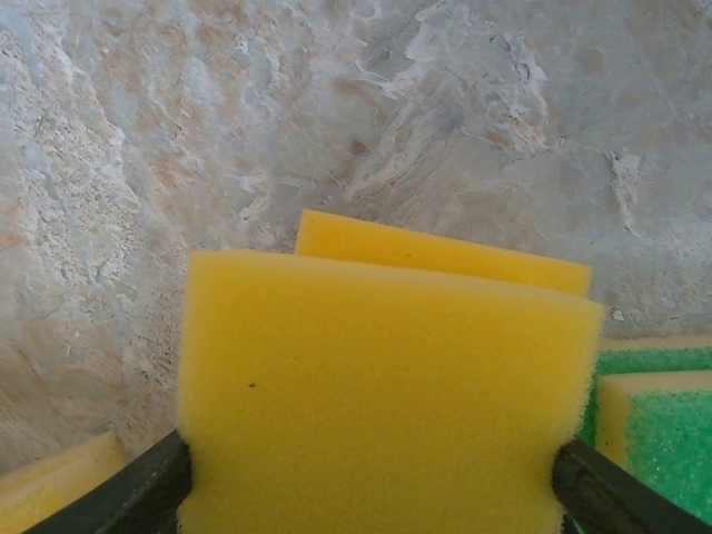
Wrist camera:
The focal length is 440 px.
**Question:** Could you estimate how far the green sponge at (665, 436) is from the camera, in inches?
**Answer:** 3.6 inches

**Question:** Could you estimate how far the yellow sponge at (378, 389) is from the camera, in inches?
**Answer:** 3.0 inches

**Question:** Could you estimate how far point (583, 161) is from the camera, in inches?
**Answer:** 5.0 inches

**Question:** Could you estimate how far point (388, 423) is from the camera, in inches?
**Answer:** 3.0 inches

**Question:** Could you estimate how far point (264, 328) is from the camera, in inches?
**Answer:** 2.9 inches

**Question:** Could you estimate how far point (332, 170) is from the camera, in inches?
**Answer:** 4.9 inches

